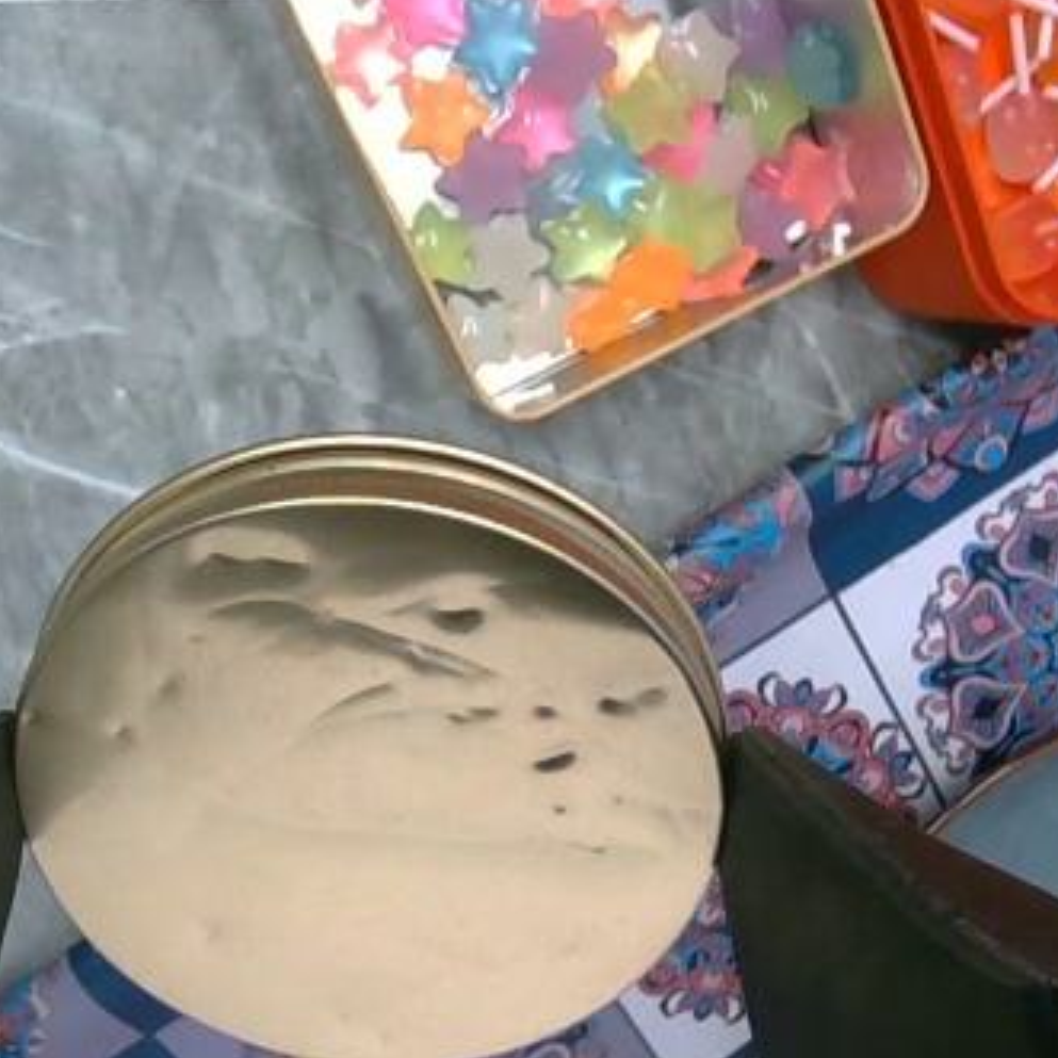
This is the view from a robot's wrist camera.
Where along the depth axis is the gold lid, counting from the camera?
Around 13.4cm
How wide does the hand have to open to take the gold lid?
Around 7.8cm
